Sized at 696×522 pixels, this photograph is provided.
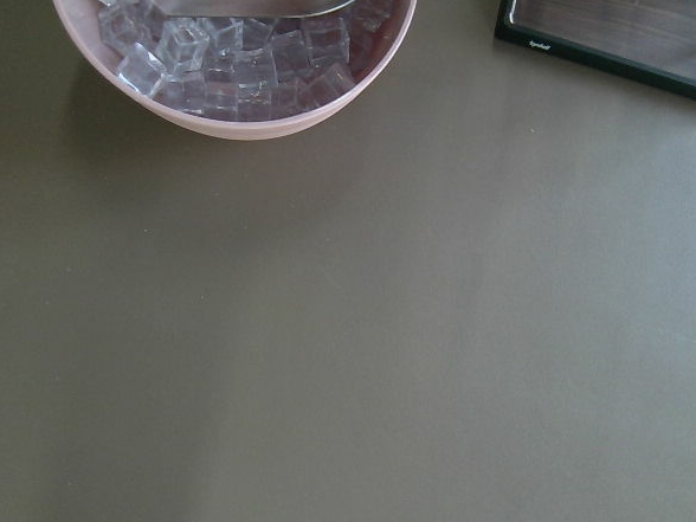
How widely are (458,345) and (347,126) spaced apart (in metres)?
0.172

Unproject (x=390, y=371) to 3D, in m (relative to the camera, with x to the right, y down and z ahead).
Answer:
(0.028, 0.074, 0.370)

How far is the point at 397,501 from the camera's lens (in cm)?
35.9

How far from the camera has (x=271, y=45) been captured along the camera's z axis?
32.5 centimetres

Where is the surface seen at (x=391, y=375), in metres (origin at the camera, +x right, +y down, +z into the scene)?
(0.029, 0.078, 0.369)

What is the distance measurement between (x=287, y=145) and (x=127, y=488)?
0.805 feet

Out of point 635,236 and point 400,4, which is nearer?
point 400,4

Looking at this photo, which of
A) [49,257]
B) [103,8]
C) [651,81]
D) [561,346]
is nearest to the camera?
[103,8]

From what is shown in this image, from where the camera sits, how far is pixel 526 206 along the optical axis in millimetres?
398

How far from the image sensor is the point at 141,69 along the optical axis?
0.313m

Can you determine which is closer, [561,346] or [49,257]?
[49,257]

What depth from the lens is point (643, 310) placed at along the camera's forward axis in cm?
39.9

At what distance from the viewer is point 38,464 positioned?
33.4 cm

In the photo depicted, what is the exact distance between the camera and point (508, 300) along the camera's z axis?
0.387 m

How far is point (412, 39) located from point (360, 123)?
0.077m

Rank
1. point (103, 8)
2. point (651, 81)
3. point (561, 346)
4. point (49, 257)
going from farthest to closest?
point (651, 81) > point (561, 346) > point (49, 257) > point (103, 8)

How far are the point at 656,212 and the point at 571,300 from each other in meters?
0.097

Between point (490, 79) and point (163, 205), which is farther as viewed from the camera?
point (490, 79)

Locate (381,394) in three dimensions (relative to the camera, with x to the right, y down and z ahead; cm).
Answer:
(2.3, 9.0, 36.7)

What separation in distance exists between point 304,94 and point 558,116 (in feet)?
0.666

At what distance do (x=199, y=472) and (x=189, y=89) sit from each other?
236 mm

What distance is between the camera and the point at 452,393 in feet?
1.224

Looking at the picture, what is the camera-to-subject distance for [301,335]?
36.5 cm
